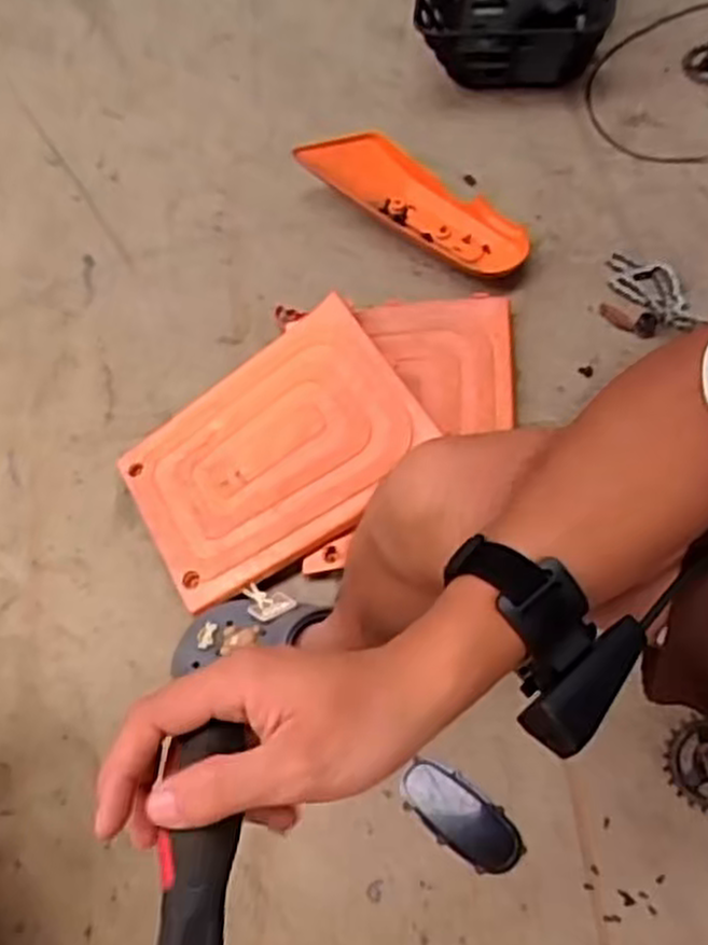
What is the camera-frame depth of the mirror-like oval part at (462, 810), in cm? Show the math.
Opposite edges: (404, 772), (518, 863)
True size across the view ≈ 14.0 cm
Apparent size = √((518 − 404)² + (863 − 772)²) = 146 px
Focal length ≈ 840 px
Depth = focal length × true size / apparent size = 840 × 14.0 / 146 = 80.5 cm
